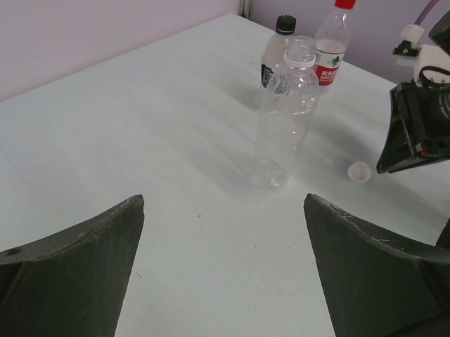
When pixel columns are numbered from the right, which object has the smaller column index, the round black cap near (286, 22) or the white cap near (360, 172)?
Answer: The white cap.
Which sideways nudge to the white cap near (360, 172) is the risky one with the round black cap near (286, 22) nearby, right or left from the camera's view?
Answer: Left.
